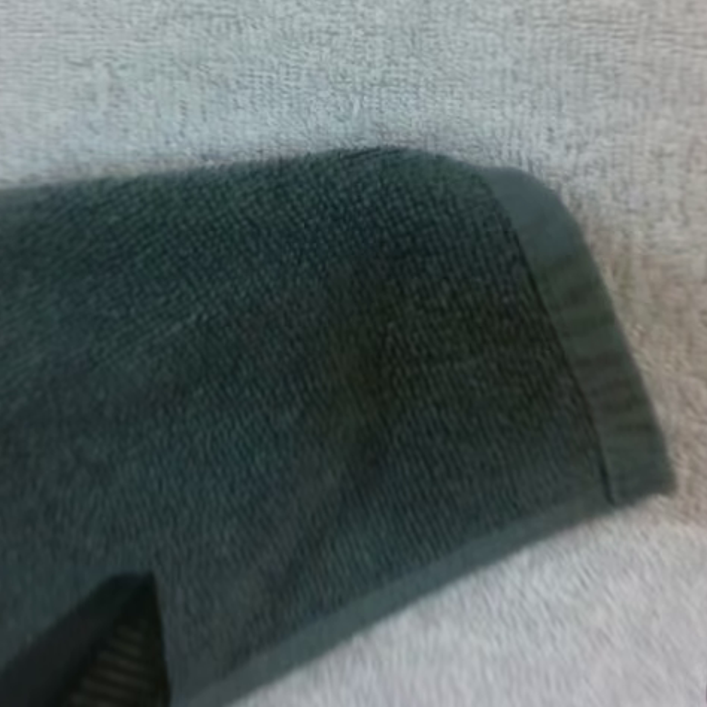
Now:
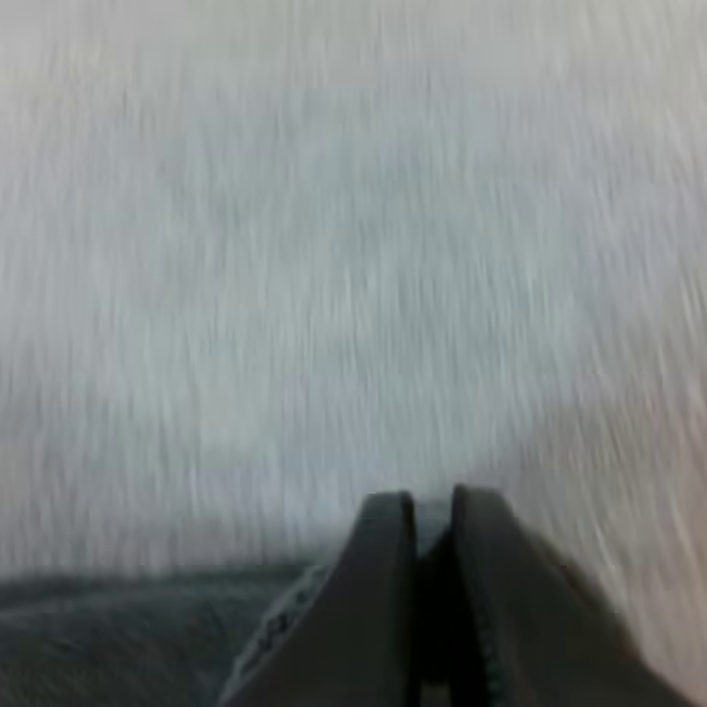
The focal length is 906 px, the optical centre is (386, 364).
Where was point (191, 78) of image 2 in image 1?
out of view
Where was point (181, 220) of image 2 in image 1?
out of view
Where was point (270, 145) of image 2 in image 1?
out of view
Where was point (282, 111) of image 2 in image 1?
out of view
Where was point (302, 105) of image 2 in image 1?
out of view
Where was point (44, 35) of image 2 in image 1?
out of view
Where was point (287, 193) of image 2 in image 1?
out of view
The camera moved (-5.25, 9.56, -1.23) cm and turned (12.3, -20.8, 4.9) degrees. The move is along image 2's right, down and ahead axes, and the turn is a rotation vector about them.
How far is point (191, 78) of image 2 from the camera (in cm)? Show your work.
Same point in image 1: out of view, so can't triangulate
Depth by eye ≈ 30.9 cm
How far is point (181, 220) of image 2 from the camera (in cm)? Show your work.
Same point in image 1: out of view, so can't triangulate
Depth by eye ≈ 30.2 cm
